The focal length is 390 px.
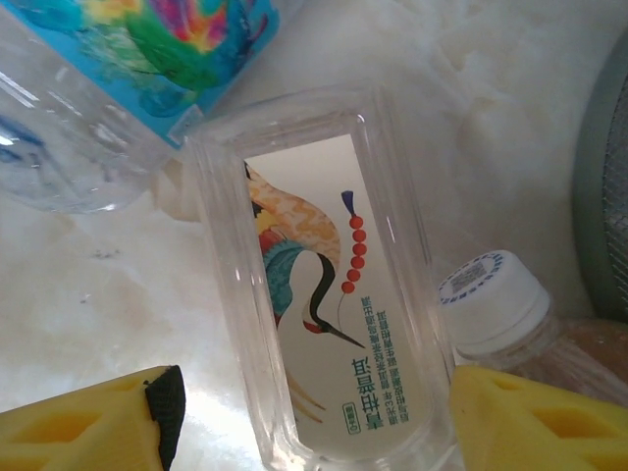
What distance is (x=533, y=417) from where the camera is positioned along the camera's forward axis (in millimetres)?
66

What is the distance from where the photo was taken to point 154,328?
15.1 centimetres

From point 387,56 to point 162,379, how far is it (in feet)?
0.434

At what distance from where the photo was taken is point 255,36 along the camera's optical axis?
10.8 cm

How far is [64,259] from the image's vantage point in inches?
5.89

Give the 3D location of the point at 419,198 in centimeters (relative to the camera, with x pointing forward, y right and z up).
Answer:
(14.8, 4.0, 1.6)

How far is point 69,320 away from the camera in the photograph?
15.1cm

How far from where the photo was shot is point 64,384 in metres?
0.152

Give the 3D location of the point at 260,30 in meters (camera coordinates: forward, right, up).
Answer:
(0.109, -0.015, 0.059)

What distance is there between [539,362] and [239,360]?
102 mm

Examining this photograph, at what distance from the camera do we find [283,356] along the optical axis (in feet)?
0.297

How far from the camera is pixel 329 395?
0.299 ft

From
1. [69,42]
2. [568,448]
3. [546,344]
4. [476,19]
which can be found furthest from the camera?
[476,19]

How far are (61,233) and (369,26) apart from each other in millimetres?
143

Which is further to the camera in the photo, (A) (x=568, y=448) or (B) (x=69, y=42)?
(B) (x=69, y=42)

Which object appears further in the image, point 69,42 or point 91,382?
point 91,382

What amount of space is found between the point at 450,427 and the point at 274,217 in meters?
0.073
